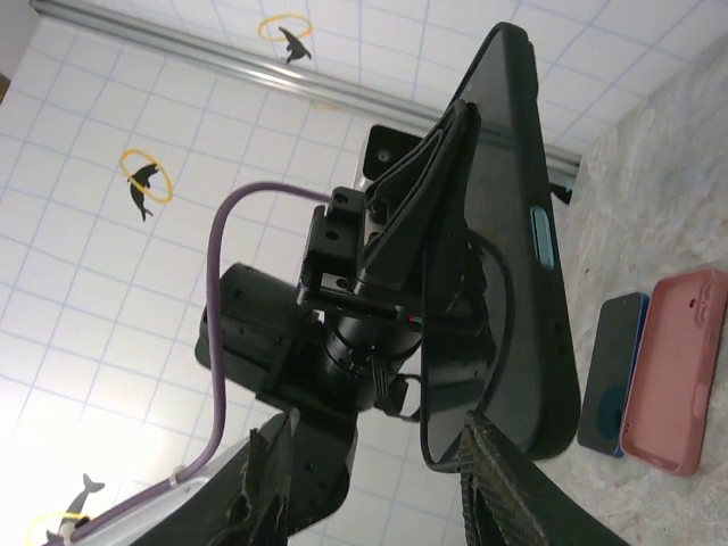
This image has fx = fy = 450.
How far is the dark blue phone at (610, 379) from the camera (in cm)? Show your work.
Physical span ~ 14.6 cm
Opposite edges: (598, 451), (625, 294)
Apparent span = sqrt((625 - 598)**2 + (451 - 294)**2) = 159 px
Distance from the camera = focal length * physical span / apparent span = 450 * 14.6 / 159 = 41.3 cm
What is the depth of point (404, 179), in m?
0.21
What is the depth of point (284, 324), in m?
0.27
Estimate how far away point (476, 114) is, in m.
0.17
